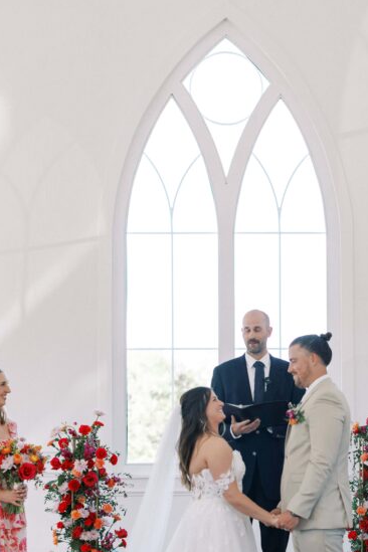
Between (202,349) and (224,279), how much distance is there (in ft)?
1.95

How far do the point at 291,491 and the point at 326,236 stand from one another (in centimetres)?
361

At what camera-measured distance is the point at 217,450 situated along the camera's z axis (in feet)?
17.4

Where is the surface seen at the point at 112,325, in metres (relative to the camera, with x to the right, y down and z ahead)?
(-0.56, 0.39, 8.29)

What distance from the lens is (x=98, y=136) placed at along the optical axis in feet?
27.6

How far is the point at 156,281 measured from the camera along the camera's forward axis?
857cm

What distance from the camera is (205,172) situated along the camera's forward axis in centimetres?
862

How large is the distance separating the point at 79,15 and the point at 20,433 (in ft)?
10.8

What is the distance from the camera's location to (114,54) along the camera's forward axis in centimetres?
843

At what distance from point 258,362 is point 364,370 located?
206cm

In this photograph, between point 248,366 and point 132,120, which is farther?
point 132,120

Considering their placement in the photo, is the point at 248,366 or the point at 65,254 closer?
the point at 248,366

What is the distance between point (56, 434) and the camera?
264 inches

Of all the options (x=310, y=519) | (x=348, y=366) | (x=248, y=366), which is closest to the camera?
(x=310, y=519)

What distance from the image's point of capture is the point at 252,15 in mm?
8427

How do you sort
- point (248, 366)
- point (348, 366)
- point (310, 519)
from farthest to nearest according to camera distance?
point (348, 366), point (248, 366), point (310, 519)

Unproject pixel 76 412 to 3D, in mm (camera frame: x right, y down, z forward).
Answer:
(-824, 1054, 8169)

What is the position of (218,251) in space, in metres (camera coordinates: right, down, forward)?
(0.28, -0.19, 8.57)

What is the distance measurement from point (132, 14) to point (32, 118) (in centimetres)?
113

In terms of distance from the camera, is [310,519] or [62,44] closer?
[310,519]

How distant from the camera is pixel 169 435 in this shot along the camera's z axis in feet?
18.6

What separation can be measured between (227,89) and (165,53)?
594 mm

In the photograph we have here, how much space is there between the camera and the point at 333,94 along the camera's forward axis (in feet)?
27.6
